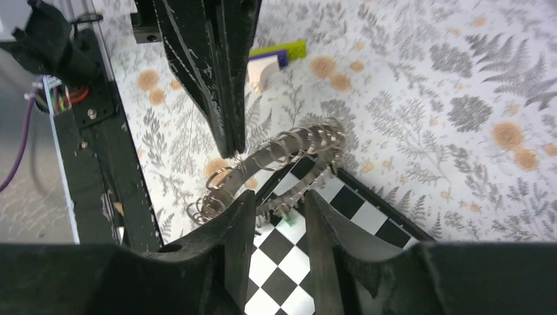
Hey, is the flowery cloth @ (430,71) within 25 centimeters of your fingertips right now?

no

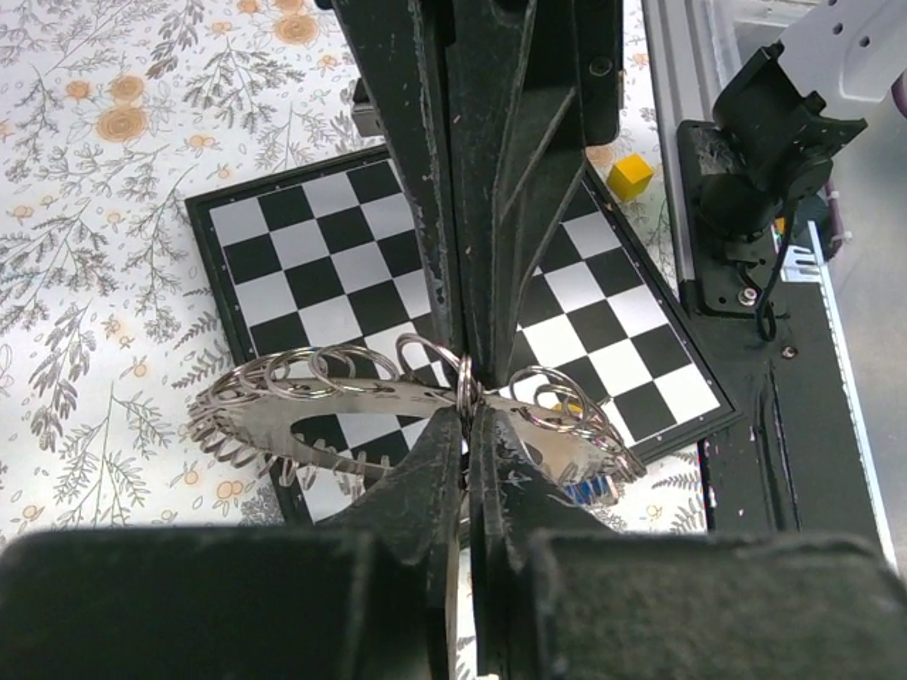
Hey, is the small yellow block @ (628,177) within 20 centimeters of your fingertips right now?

no

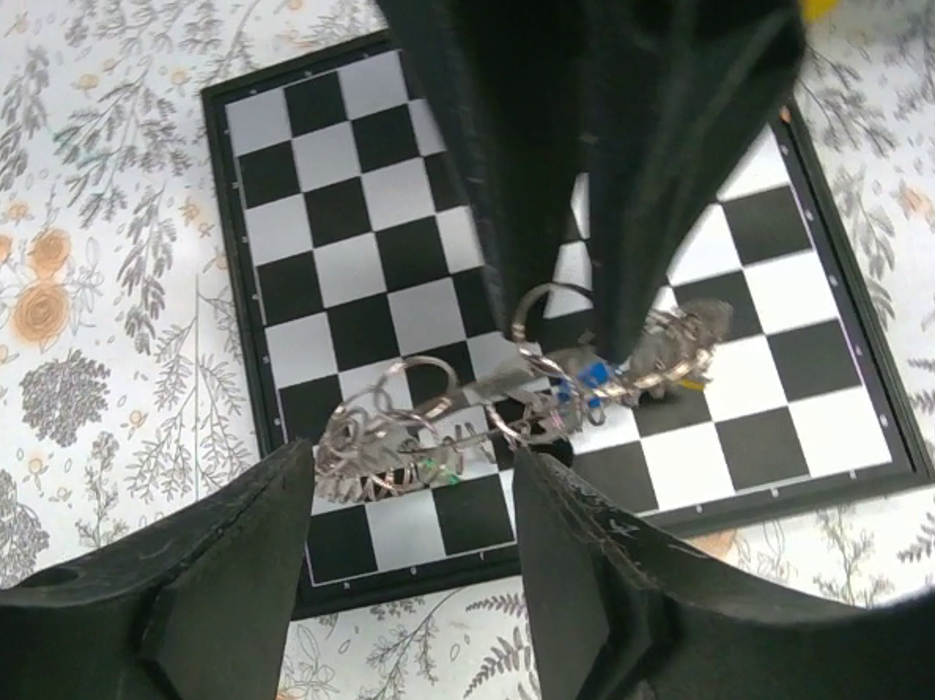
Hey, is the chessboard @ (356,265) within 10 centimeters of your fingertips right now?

no

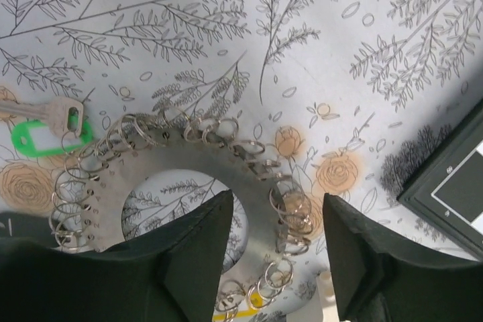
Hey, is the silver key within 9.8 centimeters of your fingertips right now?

no

